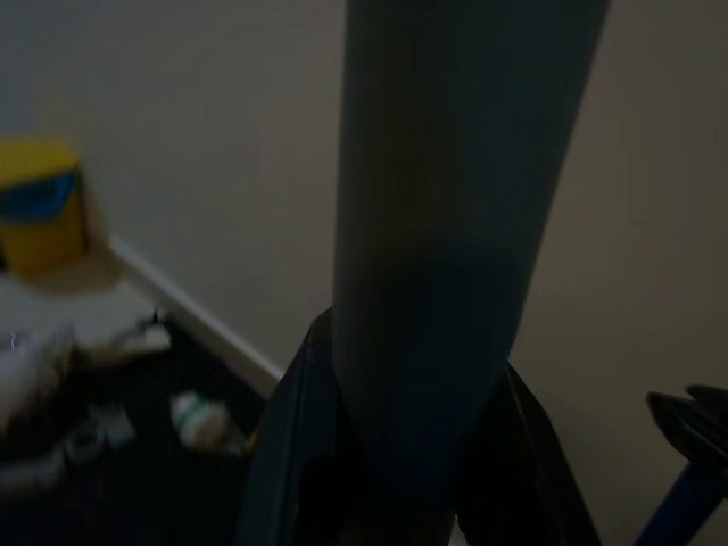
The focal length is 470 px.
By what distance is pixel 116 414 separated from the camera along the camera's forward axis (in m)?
0.792

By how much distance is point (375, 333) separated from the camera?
0.059 m

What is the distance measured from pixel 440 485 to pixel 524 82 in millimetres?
58

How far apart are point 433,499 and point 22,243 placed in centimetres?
117.6

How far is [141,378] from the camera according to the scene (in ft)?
2.825

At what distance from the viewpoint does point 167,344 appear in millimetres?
907

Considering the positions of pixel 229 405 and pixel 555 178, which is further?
pixel 229 405

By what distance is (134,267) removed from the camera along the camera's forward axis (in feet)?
3.345

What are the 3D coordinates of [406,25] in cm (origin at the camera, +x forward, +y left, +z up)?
(5.1, -0.4, 2.7)

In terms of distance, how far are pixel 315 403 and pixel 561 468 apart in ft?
0.114

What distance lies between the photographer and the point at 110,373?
857 millimetres

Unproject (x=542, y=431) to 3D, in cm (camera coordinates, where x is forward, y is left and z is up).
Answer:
(6.5, -2.5, -2.3)

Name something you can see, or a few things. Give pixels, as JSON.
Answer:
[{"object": "handle", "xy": [456, 229]}]

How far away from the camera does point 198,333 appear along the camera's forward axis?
3.117 feet

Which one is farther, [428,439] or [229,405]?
[229,405]

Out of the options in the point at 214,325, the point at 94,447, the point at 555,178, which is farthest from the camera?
the point at 214,325

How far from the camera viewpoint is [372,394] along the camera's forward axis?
62 millimetres
